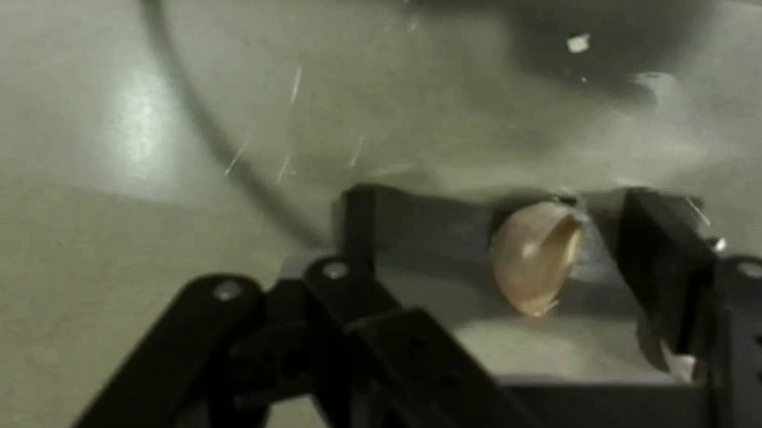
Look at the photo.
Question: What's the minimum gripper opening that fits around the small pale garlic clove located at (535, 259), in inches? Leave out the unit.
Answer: 0.8

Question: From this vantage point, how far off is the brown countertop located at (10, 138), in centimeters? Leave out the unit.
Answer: 16.7

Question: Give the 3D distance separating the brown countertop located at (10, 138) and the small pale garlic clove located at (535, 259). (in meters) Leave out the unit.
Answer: 0.130

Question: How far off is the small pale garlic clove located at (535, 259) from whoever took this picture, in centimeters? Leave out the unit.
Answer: 16.1

